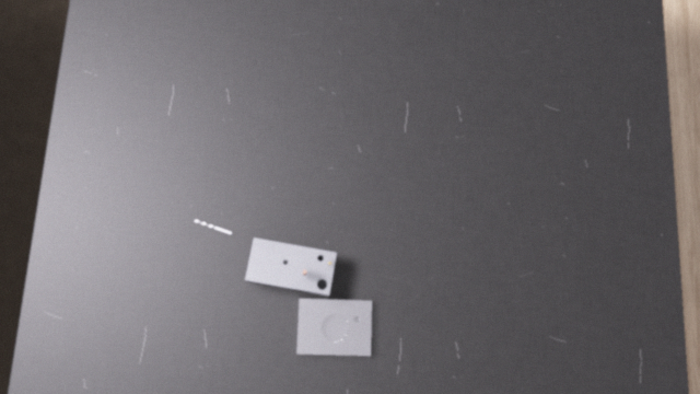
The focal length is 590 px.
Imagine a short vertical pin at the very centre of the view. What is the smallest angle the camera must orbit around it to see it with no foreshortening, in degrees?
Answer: approximately 77 degrees
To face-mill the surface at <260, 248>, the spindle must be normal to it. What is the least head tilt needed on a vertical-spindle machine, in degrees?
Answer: approximately 0 degrees
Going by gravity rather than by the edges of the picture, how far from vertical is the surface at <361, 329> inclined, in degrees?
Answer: approximately 90 degrees
